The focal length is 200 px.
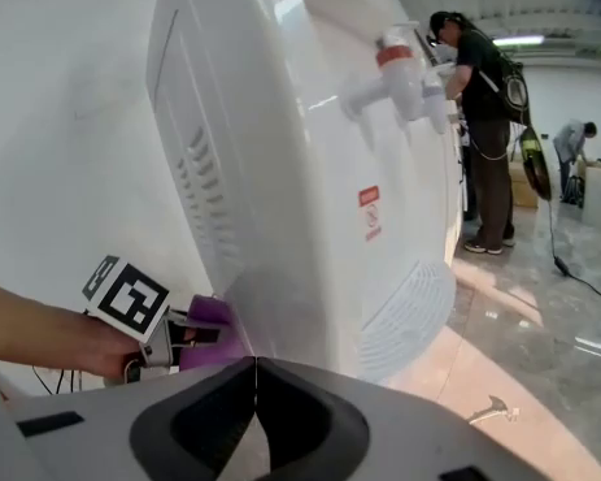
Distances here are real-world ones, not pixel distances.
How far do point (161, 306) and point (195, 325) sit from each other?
0.198 ft

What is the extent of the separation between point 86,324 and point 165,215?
0.396m

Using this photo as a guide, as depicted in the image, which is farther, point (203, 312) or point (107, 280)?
point (203, 312)

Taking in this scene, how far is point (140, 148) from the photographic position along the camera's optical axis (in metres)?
0.388

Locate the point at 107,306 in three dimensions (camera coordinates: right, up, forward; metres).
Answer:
(-0.171, -0.056, 0.116)

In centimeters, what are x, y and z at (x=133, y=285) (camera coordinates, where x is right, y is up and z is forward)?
(-15.7, -4.0, 13.9)

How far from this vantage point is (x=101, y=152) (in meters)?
0.320

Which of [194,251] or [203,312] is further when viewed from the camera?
[194,251]

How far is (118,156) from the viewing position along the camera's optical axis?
1.152ft

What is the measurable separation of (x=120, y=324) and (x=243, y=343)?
17.6 centimetres

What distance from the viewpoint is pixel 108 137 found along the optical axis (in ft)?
1.069

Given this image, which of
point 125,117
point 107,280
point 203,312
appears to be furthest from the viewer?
point 125,117

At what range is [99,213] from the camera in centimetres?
32.7

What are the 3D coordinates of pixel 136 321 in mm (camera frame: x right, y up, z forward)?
(-151, -75, 133)

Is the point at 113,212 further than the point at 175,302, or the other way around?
the point at 175,302

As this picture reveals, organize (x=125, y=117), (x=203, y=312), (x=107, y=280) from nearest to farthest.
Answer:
(x=107, y=280) < (x=203, y=312) < (x=125, y=117)

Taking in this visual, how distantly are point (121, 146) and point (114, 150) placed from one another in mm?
20

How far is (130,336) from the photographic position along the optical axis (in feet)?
0.430

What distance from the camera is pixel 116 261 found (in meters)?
0.136

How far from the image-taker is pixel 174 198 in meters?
0.461

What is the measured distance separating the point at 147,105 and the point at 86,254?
0.431 meters

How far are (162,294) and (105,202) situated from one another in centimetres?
41.3

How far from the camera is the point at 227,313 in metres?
0.250
